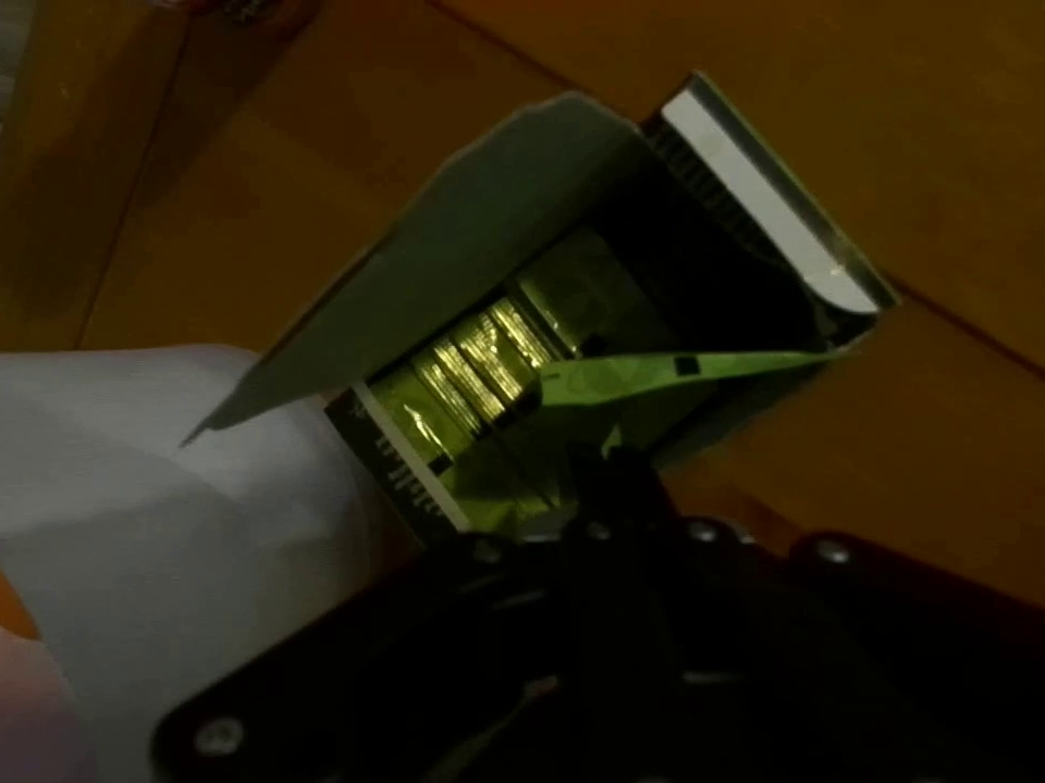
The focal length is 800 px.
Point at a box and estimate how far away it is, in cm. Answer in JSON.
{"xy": [611, 286], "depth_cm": 24.3}
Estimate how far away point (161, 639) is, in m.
0.217
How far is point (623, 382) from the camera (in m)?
0.174
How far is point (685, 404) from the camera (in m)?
0.236
